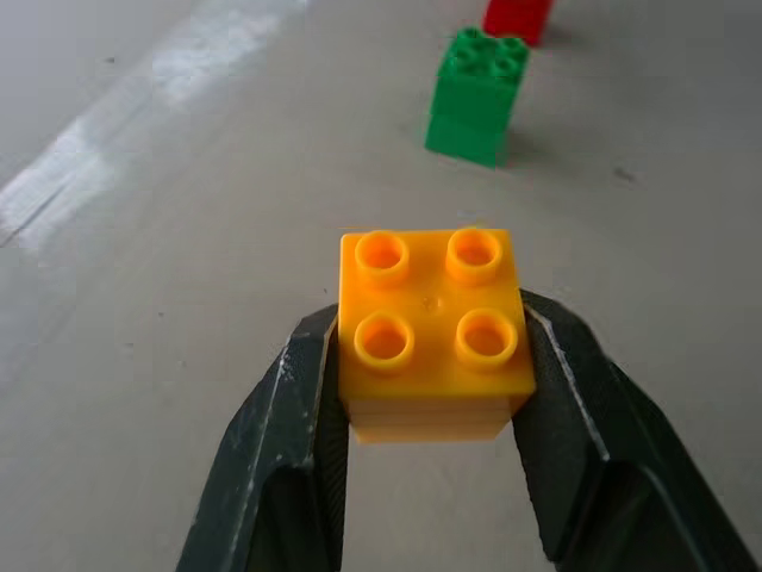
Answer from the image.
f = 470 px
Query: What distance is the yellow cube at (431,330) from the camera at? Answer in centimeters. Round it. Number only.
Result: 8
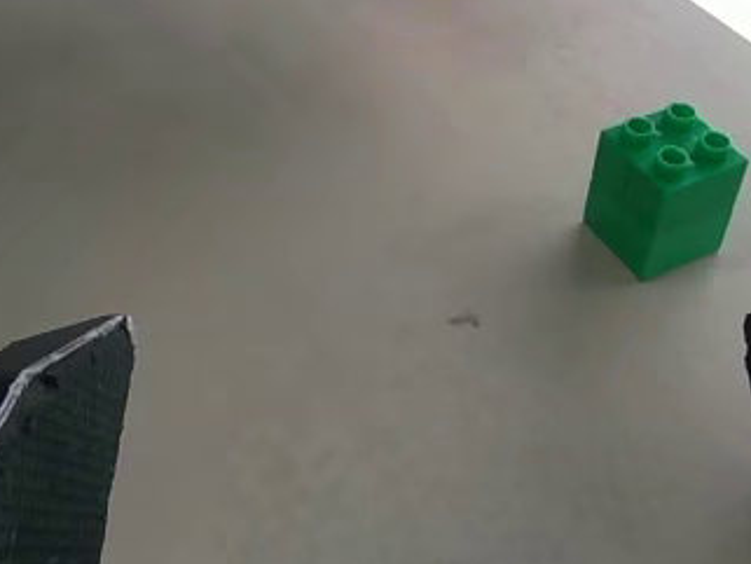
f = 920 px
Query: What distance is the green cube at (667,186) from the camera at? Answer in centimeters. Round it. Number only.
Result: 25
